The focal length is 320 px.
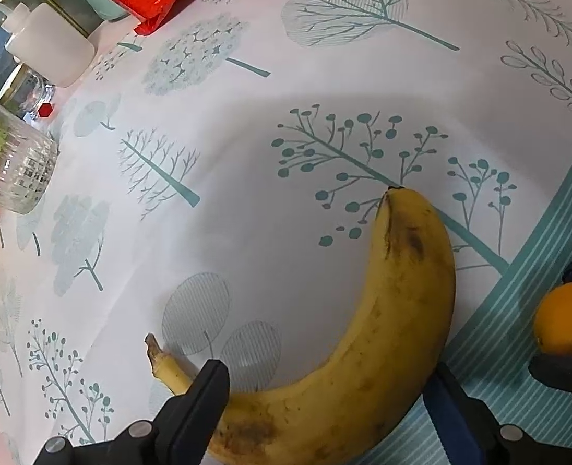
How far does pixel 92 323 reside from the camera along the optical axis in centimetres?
16.6

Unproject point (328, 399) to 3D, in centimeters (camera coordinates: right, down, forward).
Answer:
(1.3, 5.2, 9.0)

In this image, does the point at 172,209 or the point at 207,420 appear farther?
the point at 172,209

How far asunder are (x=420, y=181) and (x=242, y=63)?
134mm

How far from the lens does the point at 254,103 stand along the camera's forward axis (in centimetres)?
17.2

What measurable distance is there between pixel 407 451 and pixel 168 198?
0.171 meters

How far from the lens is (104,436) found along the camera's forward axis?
145 mm

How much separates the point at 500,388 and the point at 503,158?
104 millimetres

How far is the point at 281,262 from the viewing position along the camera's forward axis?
0.140 m

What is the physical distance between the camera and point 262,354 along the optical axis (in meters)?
0.131

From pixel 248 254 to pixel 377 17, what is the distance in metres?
0.171

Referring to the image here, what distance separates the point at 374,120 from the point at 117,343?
7.09 inches

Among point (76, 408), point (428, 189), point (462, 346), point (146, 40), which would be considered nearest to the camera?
point (462, 346)

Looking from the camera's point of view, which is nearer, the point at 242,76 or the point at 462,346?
the point at 462,346

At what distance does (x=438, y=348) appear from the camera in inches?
3.59

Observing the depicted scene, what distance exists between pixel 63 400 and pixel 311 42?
0.286 meters

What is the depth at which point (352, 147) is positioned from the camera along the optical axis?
0.146m

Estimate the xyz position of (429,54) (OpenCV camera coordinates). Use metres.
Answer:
(0.077, -0.107, 0.152)

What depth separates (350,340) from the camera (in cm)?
9.9

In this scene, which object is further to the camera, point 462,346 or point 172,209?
point 172,209

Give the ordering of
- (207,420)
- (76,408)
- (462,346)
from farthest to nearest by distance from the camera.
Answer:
(76,408) → (462,346) → (207,420)

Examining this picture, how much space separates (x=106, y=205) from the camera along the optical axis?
0.616ft

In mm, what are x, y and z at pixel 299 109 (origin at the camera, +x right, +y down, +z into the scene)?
(6, -65, 162)
